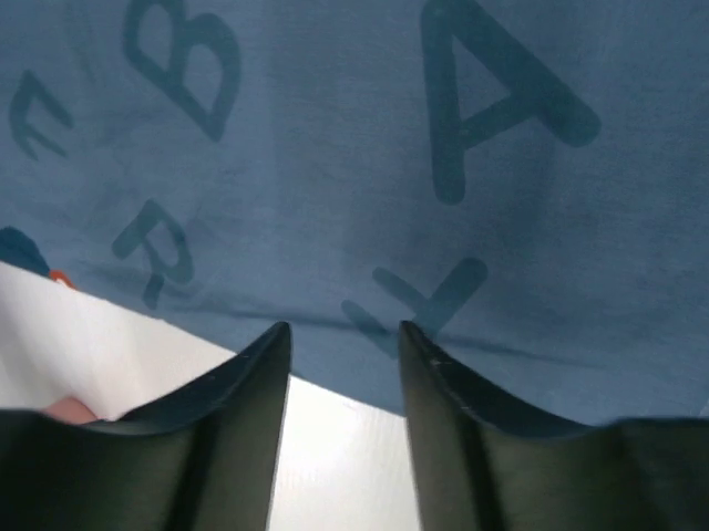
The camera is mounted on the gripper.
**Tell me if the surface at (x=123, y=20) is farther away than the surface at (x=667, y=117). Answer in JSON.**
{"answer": true}

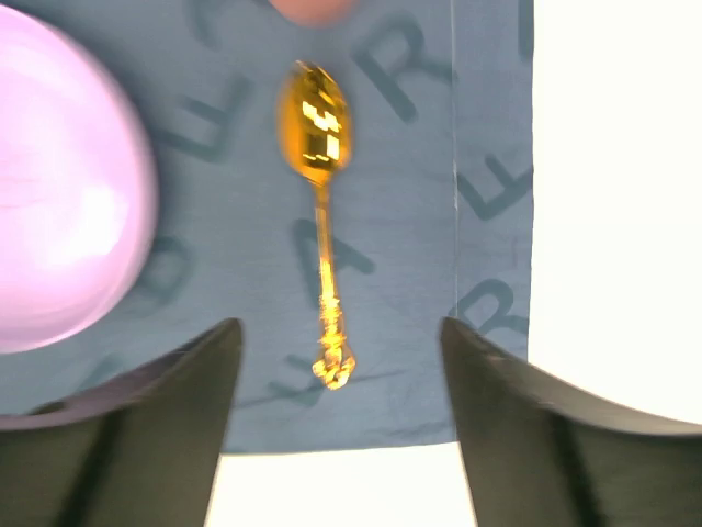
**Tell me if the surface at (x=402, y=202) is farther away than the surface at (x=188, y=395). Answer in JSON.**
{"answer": true}

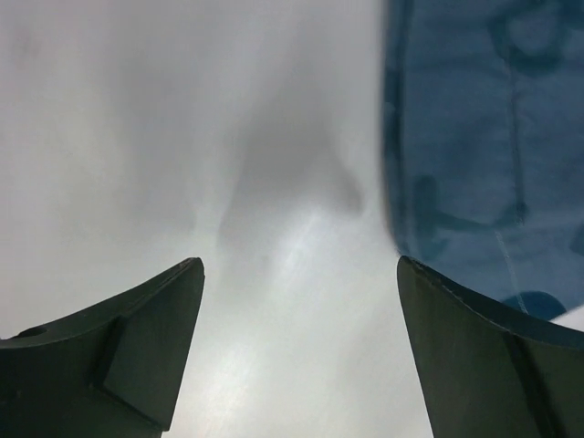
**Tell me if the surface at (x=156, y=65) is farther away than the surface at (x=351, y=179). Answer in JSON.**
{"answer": false}

